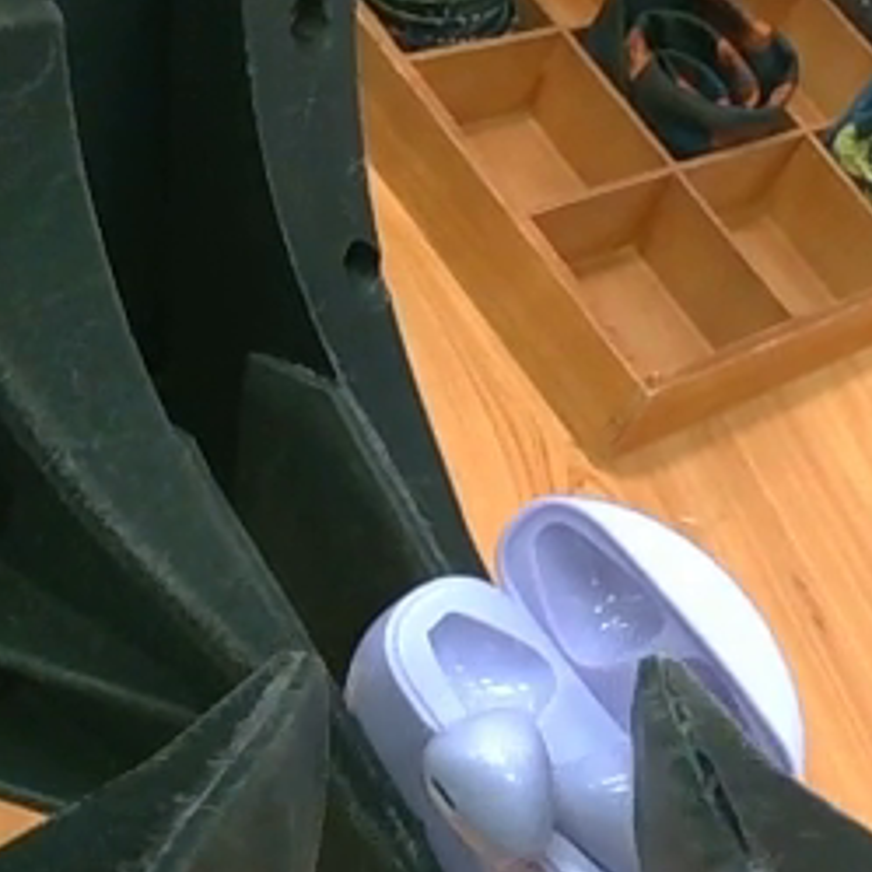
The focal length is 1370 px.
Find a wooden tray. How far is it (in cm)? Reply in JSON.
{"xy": [660, 292], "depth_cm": 58.3}
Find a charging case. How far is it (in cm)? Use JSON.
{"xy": [604, 590], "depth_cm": 16.1}
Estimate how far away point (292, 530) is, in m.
0.19
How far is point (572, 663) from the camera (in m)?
0.17
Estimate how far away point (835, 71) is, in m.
0.67
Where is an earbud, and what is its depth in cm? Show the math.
Position in the image: (488, 765)
Opposite edges: (490, 712), (490, 859)
Apparent span = 859 - 712 = 147 px
Actual span ~ 1.6 cm
Depth = focal length * actual span / apparent span = 1370 * 1.6 / 147 = 14.9 cm
